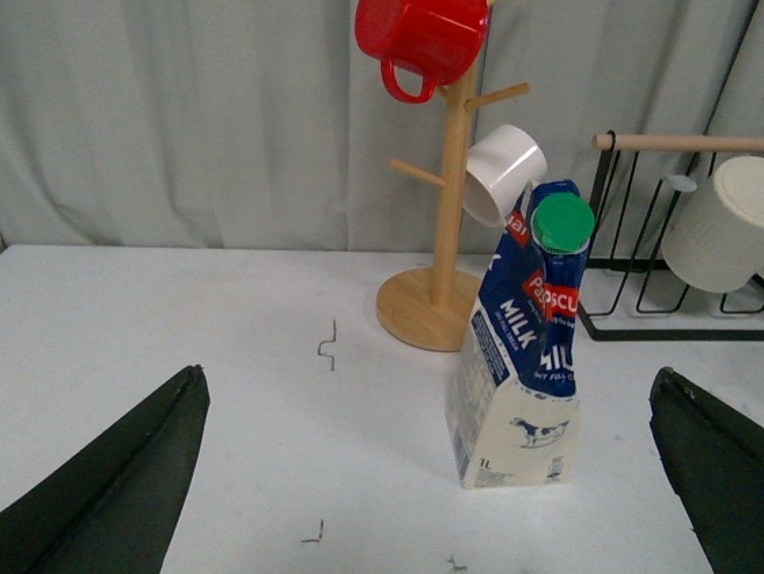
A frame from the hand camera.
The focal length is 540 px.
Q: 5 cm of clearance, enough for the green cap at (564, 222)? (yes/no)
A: yes
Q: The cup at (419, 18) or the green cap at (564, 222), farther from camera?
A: the cup
